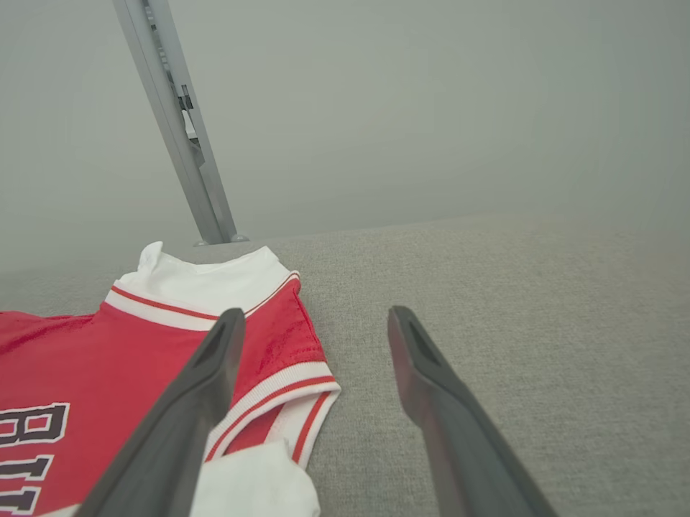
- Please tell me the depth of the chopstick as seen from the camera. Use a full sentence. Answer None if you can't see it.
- None
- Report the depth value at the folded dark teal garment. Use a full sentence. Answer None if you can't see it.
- None
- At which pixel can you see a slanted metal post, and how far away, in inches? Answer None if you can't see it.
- 176,123, 22.5 in
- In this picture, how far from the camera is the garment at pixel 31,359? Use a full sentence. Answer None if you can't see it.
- The garment at pixel 31,359 sits 8.2 in from the camera.
